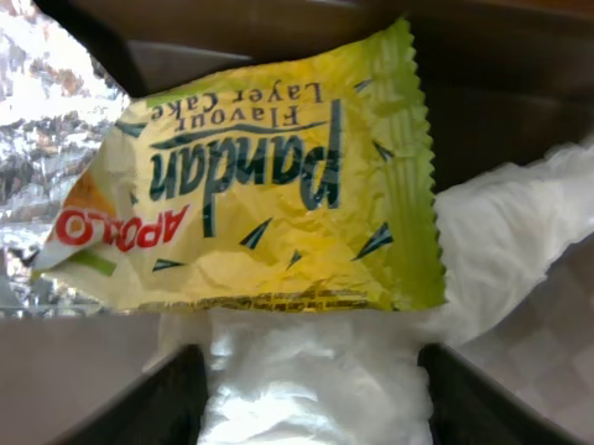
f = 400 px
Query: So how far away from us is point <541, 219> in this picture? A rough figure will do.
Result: Depth: 8cm.
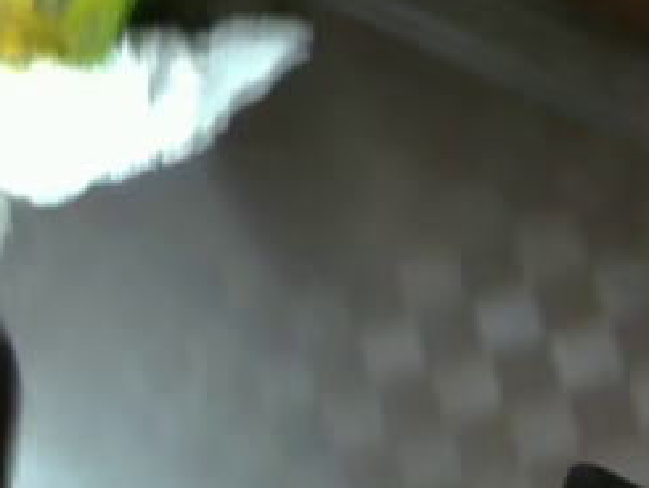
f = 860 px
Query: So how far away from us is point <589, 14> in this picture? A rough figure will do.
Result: Depth: 19cm.
